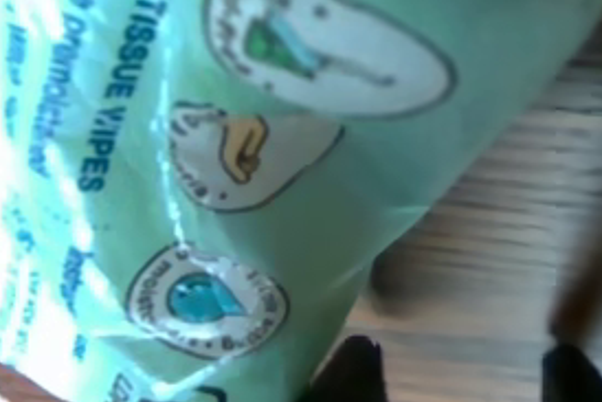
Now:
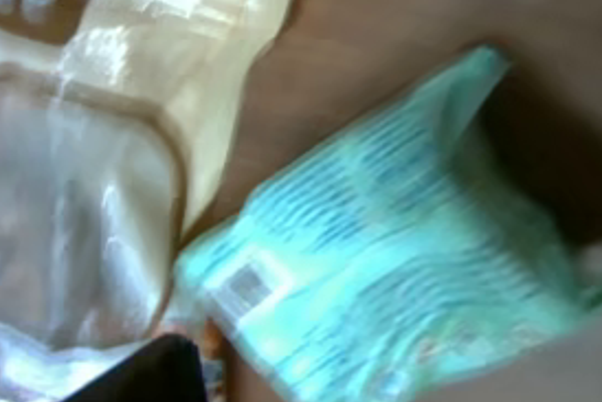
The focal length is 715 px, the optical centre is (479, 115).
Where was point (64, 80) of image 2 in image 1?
out of view
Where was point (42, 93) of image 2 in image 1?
out of view
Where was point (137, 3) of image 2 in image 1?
out of view
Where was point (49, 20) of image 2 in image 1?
out of view
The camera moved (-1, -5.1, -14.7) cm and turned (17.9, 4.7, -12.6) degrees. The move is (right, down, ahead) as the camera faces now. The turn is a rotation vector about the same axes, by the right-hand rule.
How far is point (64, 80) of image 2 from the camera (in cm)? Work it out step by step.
Match in image 1: out of view, so can't triangulate
Depth ≈ 17.9 cm
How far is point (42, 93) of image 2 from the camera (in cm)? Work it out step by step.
Match in image 1: out of view, so can't triangulate
Depth ≈ 18.3 cm
